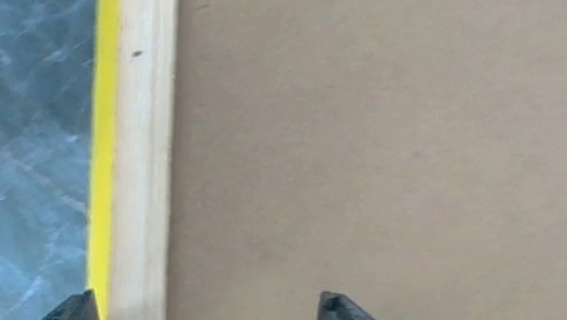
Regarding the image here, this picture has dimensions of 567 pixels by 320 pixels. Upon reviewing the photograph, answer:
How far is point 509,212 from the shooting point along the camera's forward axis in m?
0.28

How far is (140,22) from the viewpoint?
177 mm

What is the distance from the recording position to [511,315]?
10.73 inches

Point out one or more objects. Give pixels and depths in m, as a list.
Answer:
- backing panel [512,125]: 0.285 m
- light wood rail [142,77]: 0.177 m

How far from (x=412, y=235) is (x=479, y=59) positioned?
0.237ft

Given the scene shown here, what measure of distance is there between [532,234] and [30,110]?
0.21 metres

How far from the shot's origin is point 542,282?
28.0 cm

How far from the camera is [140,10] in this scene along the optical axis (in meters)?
0.18

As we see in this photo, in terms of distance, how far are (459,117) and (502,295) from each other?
0.07 metres

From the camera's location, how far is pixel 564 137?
29.5cm

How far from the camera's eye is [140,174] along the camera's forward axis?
0.17 metres

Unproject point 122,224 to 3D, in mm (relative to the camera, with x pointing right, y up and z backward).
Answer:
(-40, -16, -173)

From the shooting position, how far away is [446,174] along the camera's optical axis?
0.884ft

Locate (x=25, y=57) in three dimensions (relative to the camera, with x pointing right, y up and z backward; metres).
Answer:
(-0.108, 0.043, -0.297)
